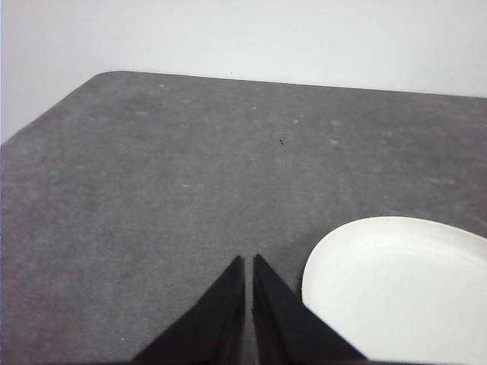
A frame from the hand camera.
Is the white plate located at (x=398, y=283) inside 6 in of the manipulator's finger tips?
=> nope
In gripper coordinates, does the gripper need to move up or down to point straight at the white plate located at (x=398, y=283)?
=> down
